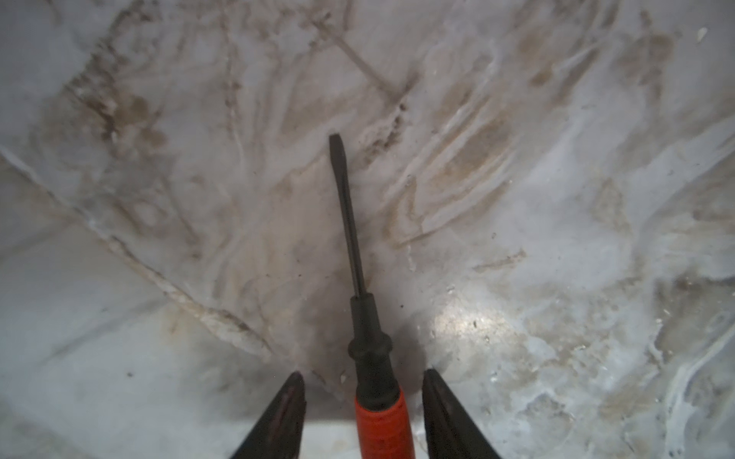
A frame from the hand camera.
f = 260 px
Does the gap between the lens and the screwdriver at (379, 421) exceed 11 centimeters?
no
how far pixel (500, 244) from the screwdriver at (379, 421)
I need it in centimeters. Digits only.
6.6
Would you say pixel (361, 379) sits under 5 centimeters away from the camera?
no
Does pixel (306, 185) fall at a range of less than 5 centimeters from the camera?
no
Estimate the camera's range to pixel (473, 362). I need it in centimeters. Digits only.
9.4
quick q: pixel (500, 244) under 20 centimeters from the cam?
yes
Camera distance of pixel (323, 147)? I need it in centimeters. Digits only.
8.1
Give an estimate of the distance between pixel (590, 90) and pixel (397, 119). I need it in centimeters. Digits only.
5.8
